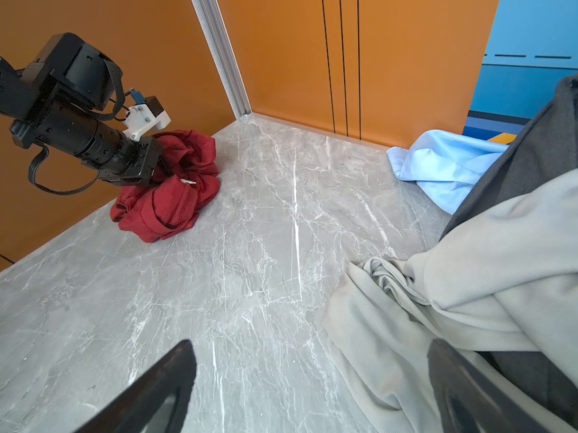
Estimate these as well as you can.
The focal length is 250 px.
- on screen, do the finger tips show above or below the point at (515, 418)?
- above
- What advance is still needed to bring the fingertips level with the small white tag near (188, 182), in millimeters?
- approx. 352 millimeters
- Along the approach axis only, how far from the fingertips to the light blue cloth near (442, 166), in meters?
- approx. 0.263 meters
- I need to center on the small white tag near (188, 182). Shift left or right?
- left
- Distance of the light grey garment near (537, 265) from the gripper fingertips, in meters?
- approx. 0.165 meters
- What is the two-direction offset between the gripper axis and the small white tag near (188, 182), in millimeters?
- left 214 millimeters; down 67 millimeters
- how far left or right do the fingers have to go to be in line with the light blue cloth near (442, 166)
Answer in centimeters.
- right 18.4 centimeters
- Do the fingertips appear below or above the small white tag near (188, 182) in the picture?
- below
